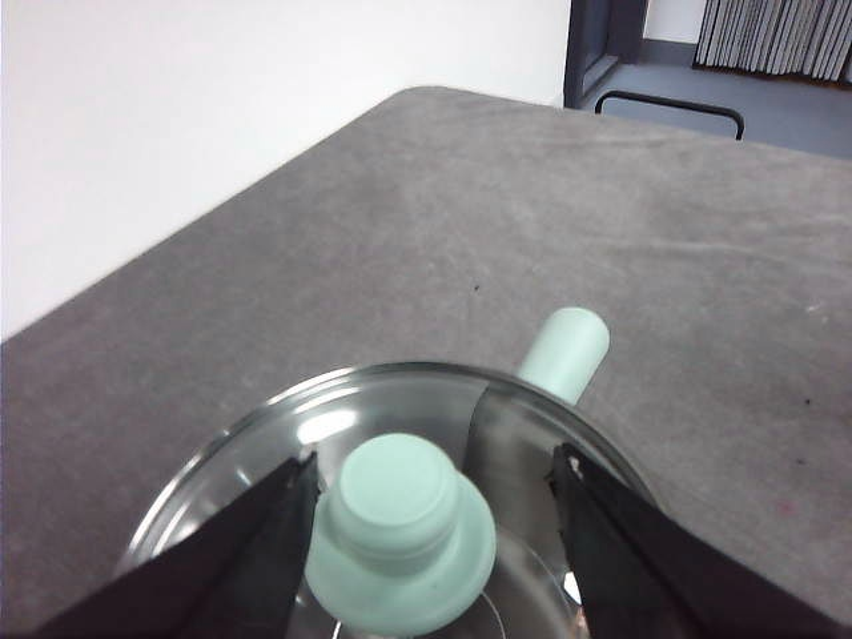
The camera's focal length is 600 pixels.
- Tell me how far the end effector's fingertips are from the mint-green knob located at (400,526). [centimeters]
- About 2.2 centimeters straight-line.
